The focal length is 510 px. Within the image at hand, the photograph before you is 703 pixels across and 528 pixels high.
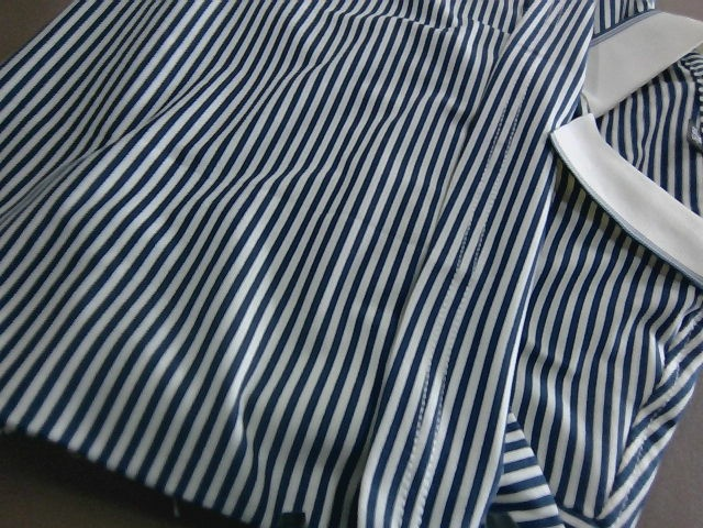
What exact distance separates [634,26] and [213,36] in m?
0.235

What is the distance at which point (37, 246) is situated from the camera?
184mm

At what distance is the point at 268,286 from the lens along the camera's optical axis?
194mm

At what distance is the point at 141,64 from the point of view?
9.13 inches

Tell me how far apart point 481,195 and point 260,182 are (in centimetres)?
9.5

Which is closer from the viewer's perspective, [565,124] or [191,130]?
[191,130]

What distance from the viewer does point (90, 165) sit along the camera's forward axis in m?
0.198

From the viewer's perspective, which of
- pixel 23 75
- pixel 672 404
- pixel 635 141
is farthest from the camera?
pixel 635 141

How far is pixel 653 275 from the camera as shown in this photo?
225mm

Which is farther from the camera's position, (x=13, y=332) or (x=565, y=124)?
(x=565, y=124)

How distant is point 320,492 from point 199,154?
142mm

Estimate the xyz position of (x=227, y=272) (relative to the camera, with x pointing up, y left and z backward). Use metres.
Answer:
(-0.004, 0.047, -0.191)

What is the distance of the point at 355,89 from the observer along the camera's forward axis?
0.244m

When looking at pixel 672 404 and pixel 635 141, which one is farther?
pixel 635 141

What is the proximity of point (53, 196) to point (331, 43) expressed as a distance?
0.488ft

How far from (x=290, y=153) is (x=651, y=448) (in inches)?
7.31

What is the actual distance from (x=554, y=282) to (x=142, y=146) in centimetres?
18.2

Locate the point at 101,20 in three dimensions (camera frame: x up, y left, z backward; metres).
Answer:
(0.118, 0.123, -0.247)

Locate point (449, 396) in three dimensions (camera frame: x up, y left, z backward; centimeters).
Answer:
(-4.8, -3.4, -18.1)

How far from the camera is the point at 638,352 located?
205 mm

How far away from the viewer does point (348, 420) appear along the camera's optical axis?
17.4 centimetres

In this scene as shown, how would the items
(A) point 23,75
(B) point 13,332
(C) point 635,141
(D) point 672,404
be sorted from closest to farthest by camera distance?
(B) point 13,332 → (D) point 672,404 → (A) point 23,75 → (C) point 635,141

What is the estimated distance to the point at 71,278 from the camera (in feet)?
0.588
